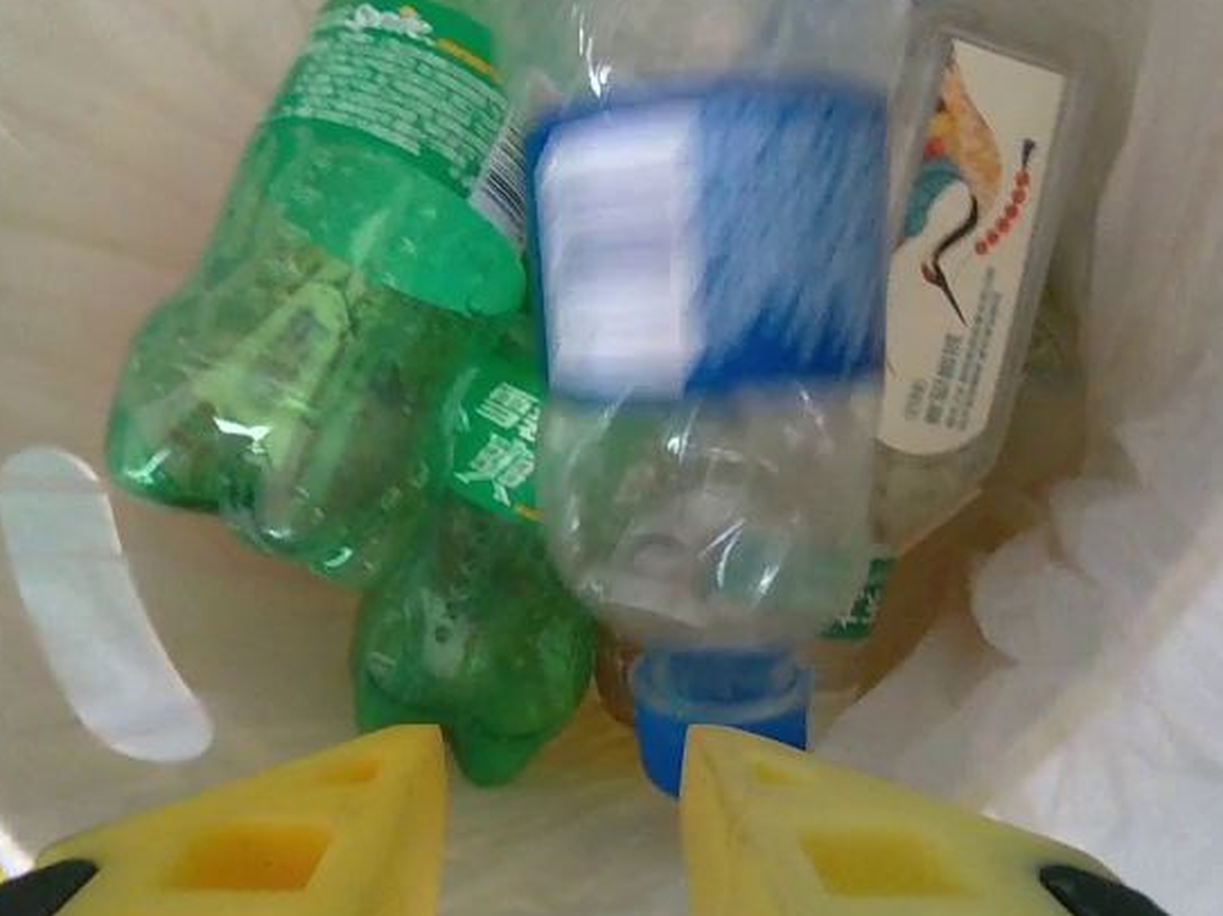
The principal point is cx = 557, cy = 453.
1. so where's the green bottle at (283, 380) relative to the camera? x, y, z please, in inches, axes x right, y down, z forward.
(-1.9, -0.5, 6.1)
